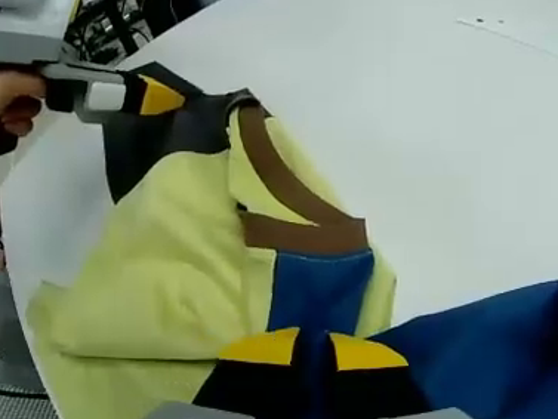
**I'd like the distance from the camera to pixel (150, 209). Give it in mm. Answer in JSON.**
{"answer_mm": 190}

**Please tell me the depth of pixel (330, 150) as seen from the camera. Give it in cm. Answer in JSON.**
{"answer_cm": 21.5}

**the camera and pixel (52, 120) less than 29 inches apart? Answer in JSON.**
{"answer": true}

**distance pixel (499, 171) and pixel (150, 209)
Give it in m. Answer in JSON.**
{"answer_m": 0.233}

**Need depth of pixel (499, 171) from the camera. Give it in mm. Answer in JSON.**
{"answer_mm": 170}

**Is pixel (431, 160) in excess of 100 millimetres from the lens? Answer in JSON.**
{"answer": true}

